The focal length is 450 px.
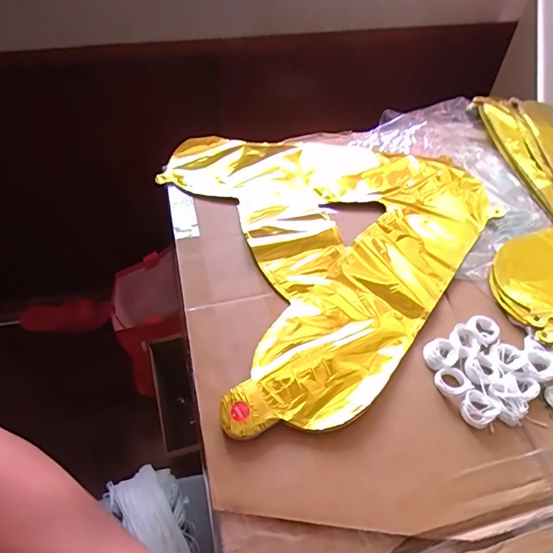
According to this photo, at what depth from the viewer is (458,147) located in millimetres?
609

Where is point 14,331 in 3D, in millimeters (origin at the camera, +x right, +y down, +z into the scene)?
(-793, 168, 1373)

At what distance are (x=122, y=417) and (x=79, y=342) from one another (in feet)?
0.879

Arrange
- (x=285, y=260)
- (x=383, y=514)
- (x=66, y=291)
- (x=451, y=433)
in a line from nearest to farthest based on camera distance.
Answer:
(x=383, y=514) < (x=451, y=433) < (x=285, y=260) < (x=66, y=291)

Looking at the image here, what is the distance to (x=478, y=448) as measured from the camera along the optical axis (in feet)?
1.171

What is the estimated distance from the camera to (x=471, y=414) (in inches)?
14.34

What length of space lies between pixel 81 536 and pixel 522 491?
0.307m

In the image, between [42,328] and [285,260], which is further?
[42,328]

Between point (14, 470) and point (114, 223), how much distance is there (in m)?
0.857

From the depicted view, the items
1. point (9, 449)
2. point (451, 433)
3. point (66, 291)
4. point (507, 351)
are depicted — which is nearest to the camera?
point (9, 449)

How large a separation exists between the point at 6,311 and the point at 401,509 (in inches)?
53.91

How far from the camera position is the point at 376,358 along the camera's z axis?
0.397 m

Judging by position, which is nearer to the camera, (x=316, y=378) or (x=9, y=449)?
(x=9, y=449)

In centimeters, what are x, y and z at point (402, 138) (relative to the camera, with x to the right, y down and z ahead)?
(17.0, -18.5, 61.0)

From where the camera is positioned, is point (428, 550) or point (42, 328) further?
point (42, 328)

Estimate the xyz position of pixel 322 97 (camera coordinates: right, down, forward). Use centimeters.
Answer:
(10.7, -42.0, 106.3)

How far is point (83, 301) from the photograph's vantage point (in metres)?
1.333

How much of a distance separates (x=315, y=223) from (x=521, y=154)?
1.028 feet

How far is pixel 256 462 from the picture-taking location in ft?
1.142

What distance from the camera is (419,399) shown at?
14.85 inches

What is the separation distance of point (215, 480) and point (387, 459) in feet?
0.431

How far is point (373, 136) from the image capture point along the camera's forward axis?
2.024ft

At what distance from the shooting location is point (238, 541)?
0.318 m
